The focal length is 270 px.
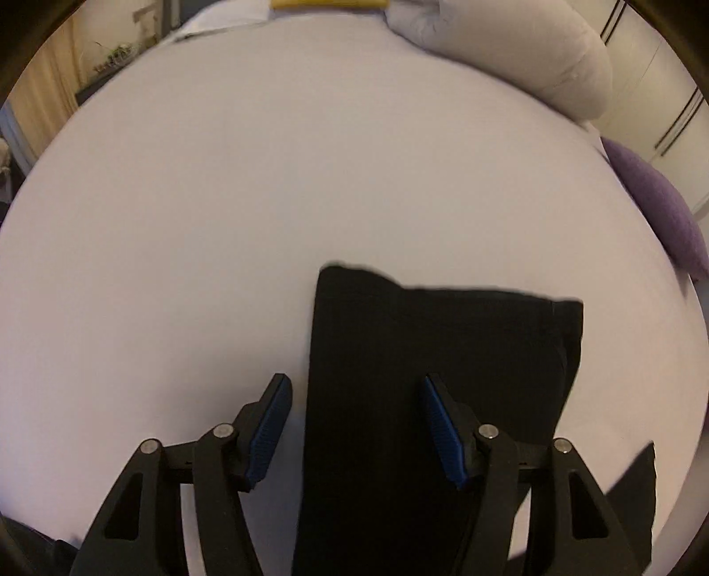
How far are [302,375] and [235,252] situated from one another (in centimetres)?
7.5

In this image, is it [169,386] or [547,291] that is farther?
[547,291]

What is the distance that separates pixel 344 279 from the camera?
5.29 inches

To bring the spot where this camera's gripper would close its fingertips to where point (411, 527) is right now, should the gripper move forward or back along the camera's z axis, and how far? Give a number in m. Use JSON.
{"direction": "back", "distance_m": 0.033}

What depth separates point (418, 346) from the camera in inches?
4.99

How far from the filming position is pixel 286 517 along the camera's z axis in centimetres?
9.5

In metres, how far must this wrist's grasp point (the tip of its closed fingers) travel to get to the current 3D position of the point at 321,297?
0.04

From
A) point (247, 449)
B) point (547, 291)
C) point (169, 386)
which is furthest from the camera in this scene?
point (547, 291)

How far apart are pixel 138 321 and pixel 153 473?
0.326 feet

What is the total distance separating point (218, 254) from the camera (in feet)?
0.45

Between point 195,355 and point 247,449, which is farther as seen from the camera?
point 195,355

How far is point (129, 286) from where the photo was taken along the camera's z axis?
121 mm

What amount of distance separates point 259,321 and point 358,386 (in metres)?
0.06

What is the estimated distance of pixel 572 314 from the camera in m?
0.14

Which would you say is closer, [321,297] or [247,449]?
[247,449]

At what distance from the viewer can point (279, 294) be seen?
13.2cm

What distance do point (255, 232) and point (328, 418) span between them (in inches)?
4.16

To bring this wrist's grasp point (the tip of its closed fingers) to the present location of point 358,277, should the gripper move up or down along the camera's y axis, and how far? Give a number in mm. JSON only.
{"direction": "up", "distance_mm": 51}

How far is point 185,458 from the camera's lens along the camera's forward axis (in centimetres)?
6.3

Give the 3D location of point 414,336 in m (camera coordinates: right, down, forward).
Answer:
(0.029, 0.014, 0.128)

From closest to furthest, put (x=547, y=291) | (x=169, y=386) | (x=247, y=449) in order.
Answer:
(x=247, y=449)
(x=169, y=386)
(x=547, y=291)

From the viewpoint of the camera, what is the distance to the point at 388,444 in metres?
0.11

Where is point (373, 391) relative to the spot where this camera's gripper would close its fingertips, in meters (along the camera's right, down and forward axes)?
(0.008, 0.001, -0.014)

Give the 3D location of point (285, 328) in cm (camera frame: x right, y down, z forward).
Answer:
(-3.2, 1.0, 12.7)

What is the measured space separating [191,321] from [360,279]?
0.09 meters

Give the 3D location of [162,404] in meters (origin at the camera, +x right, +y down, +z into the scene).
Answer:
(-0.093, 0.048, 0.104)

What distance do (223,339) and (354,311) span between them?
6.4 centimetres
